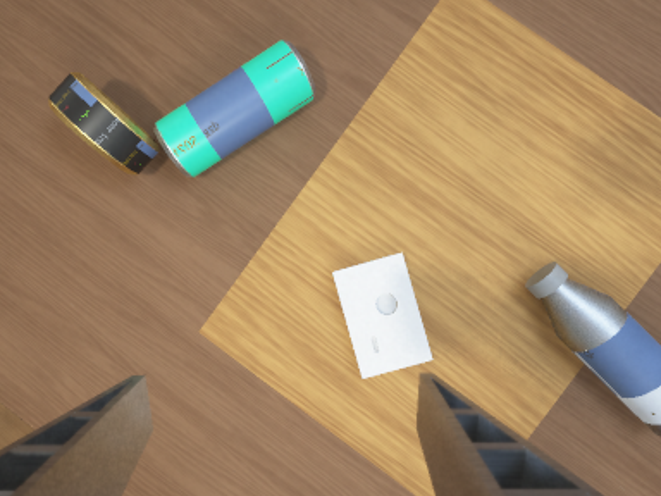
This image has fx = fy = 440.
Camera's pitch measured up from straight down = 6°
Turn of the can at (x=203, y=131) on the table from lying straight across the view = 32°
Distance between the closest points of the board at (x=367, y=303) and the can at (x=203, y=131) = 0.135 metres
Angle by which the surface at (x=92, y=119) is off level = 20°
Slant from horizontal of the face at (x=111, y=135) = 41°
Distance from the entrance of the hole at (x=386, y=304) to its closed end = 0.008 metres
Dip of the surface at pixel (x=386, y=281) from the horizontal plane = 0°
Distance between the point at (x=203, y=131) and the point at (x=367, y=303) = 0.197 metres
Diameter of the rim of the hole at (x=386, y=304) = 0.019 metres
